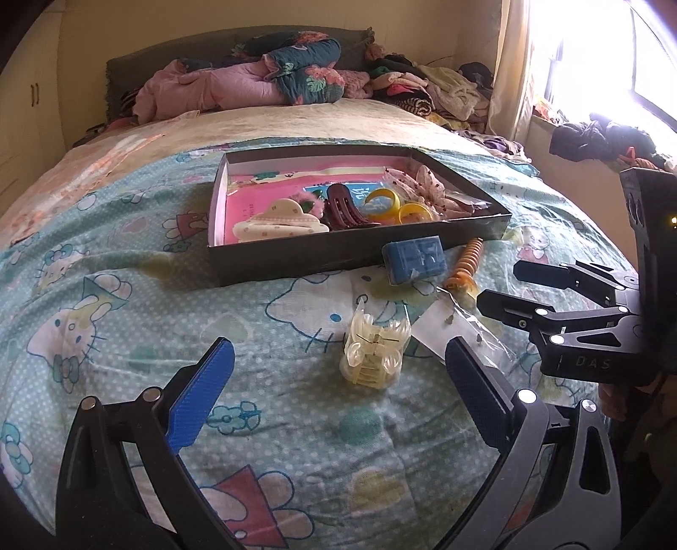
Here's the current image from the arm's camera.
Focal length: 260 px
Report the depth value at the spot at (427,238). Answer in mm. That's 188 millimetres.
Which is further off, the spot at (510,252) or the spot at (360,469)? The spot at (510,252) is further.
How far back from the lens is the spot at (393,482), in mm? The camera is 97 millimetres from the spot at (393,482).
